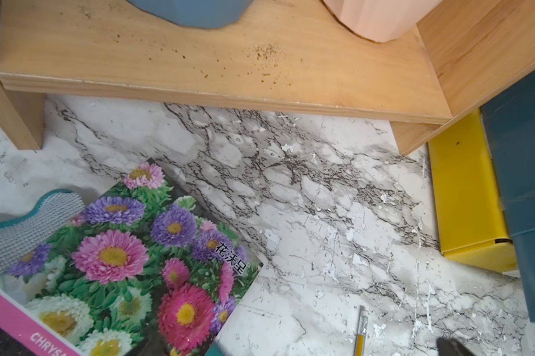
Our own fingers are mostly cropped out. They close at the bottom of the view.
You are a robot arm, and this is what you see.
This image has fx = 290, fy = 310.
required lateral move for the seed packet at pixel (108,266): Left.
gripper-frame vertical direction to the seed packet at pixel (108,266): Down.
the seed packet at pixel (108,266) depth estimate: 16.9 centimetres.
